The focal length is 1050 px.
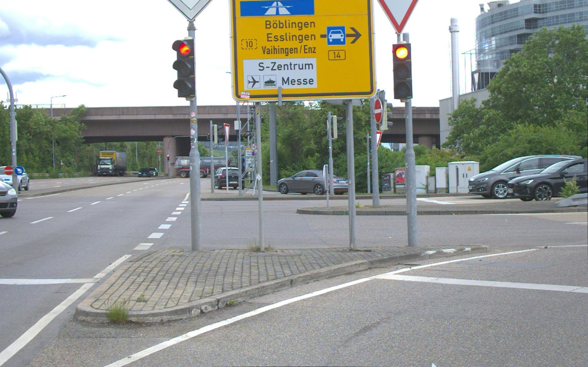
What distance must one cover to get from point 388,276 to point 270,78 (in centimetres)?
423

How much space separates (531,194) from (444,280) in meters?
23.5

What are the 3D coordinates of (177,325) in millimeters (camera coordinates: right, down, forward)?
(-1051, 1329, 9608)

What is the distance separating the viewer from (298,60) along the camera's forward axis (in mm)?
16333

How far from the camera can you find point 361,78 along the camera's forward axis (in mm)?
16321

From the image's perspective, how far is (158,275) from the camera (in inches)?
501

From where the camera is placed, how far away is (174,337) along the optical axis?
9.07 m

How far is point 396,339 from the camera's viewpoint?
8998 millimetres

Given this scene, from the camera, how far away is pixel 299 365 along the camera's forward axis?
26.2 feet

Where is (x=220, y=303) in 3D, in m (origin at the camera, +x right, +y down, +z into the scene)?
(-0.72, 1.23, 10.48)

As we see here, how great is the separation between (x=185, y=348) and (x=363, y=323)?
6.52ft

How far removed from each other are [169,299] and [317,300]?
5.55 feet

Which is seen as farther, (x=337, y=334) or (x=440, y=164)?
(x=440, y=164)

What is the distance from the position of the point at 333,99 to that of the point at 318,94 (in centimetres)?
24

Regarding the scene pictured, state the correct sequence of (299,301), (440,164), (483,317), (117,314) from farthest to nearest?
(440,164), (299,301), (483,317), (117,314)

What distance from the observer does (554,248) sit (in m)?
18.3

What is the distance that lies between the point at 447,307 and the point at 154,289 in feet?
10.3

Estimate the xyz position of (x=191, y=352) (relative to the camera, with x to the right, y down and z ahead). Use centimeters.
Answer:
(-81, 139, 846)

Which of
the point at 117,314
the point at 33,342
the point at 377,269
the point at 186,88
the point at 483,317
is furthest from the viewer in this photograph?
the point at 186,88

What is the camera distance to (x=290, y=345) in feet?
29.2

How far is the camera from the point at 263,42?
16.3m

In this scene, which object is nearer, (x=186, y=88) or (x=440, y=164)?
(x=186, y=88)

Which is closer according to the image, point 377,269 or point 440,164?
point 377,269
